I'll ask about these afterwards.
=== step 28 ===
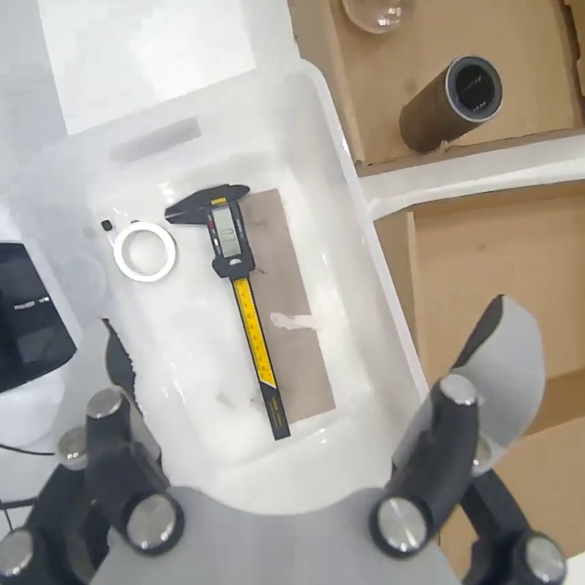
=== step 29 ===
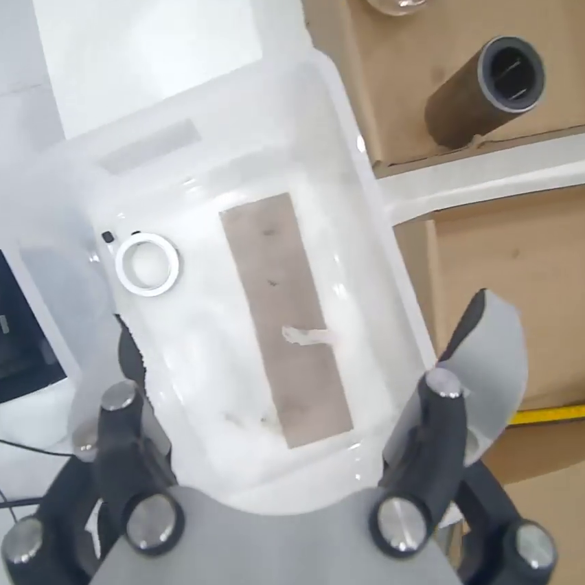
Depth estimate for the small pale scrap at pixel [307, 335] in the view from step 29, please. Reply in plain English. The small pale scrap at pixel [307, 335] in the view from step 29 sits about 28.1 cm away.
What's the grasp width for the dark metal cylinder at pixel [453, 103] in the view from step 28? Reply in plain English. That'd be about 5.0 cm.
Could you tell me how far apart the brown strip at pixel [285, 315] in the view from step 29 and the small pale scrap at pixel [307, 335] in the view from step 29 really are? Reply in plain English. Roughly 2.6 cm.
